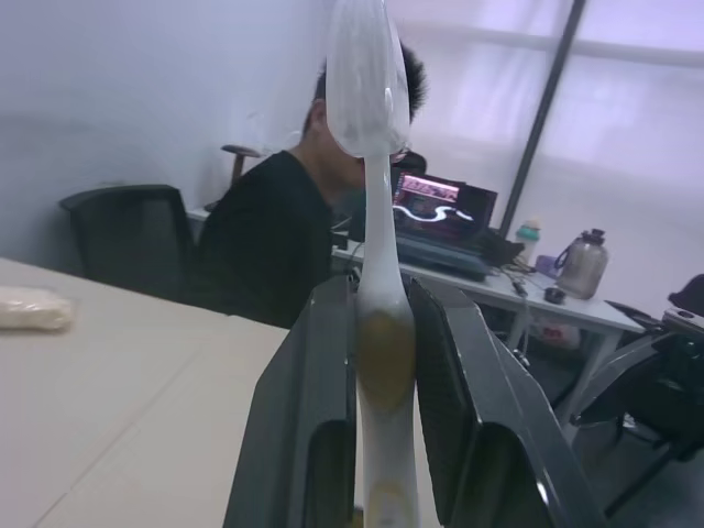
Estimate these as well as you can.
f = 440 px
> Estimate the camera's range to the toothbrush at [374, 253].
about 98 millimetres
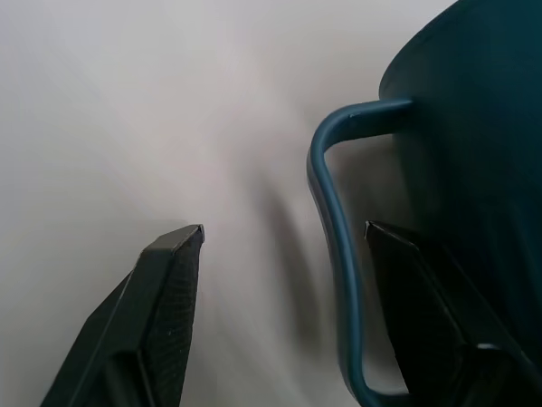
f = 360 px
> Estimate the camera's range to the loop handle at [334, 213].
about 78 millimetres
